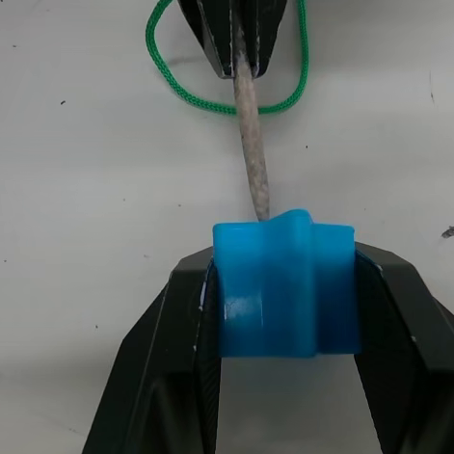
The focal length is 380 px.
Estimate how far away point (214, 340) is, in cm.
7.3
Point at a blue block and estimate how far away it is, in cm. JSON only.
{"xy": [284, 290], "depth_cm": 7.6}
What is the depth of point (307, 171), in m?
0.108
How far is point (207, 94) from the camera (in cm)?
11.6
